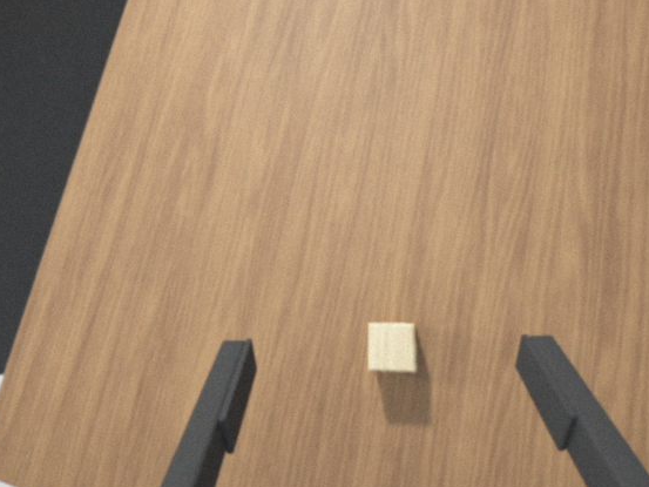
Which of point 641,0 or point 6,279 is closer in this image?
point 641,0

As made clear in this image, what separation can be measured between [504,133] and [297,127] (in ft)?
0.461

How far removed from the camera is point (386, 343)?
21.1cm

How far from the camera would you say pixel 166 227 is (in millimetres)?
292

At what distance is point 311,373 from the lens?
0.800 ft

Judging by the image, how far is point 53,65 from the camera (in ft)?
1.741

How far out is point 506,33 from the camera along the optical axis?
10.05 inches

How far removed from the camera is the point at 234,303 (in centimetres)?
26.6

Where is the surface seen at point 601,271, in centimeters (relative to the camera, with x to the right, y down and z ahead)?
(15.8, 1.6, 21.3)

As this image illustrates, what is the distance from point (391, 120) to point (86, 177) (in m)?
0.245

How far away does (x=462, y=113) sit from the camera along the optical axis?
252 millimetres

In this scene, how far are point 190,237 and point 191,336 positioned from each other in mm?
69

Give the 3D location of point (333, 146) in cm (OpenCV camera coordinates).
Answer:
(0.7, -6.8, 27.1)

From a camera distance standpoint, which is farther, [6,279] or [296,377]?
[6,279]

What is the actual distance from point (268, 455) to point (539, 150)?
25.3 cm

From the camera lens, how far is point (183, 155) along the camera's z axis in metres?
0.300
